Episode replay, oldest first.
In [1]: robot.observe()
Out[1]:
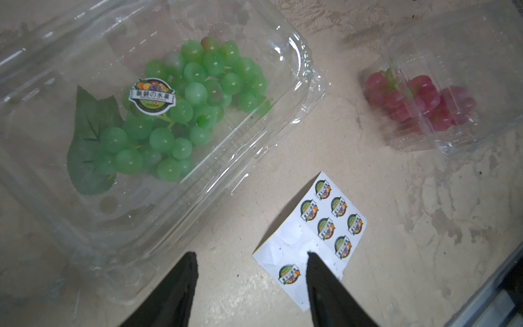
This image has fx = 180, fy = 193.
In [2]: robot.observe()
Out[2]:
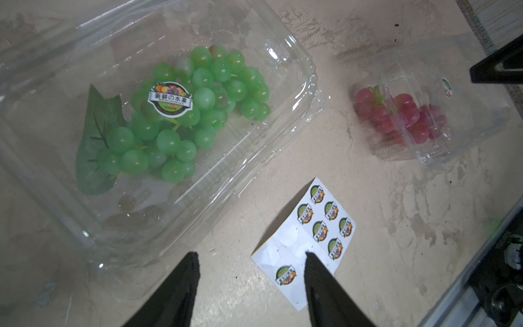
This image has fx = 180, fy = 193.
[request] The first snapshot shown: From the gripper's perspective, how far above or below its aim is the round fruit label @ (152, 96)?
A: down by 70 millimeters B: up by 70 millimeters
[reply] B
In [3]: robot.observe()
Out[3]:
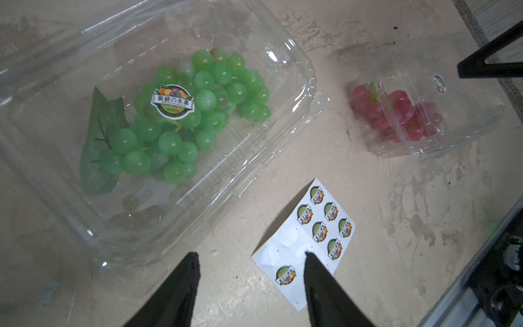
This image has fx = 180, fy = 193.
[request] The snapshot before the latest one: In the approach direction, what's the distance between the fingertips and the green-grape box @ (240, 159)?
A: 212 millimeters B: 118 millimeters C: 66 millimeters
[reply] B
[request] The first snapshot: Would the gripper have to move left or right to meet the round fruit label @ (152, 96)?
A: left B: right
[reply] A
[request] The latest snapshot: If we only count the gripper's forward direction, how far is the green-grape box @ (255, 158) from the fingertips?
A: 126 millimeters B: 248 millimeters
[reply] A
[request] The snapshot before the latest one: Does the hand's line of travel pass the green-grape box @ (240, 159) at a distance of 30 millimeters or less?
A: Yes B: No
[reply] A
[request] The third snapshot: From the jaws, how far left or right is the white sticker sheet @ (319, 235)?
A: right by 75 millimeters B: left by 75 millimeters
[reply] A
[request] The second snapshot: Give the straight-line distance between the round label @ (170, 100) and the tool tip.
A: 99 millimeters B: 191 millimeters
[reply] A
